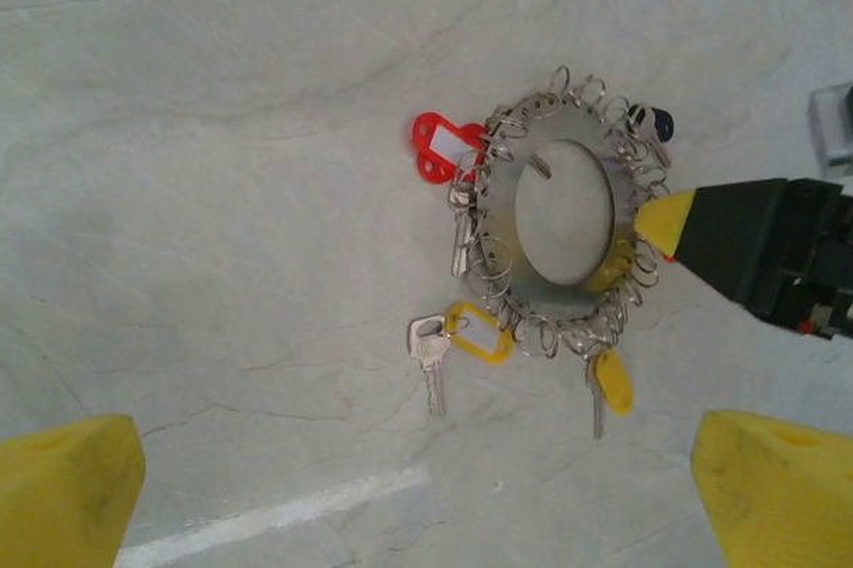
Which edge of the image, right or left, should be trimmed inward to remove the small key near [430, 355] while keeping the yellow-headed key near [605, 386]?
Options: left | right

left

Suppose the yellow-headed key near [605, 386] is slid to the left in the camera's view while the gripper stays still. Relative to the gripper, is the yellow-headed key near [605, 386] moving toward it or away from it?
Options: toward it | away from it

toward it

